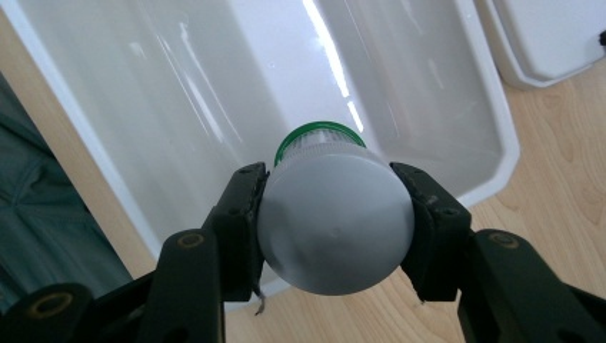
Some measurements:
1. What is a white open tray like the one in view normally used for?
Holding or carrying things
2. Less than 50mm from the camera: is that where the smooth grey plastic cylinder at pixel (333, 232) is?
no
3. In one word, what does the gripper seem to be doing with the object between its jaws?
Grasping
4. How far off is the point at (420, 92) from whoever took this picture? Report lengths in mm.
253mm
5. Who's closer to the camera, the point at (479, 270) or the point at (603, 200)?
the point at (479, 270)
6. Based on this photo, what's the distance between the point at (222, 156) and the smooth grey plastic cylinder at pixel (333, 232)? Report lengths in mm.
203mm
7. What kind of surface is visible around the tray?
It is a light surface with a wood grain look.
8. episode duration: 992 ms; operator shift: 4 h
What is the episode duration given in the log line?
992 ms
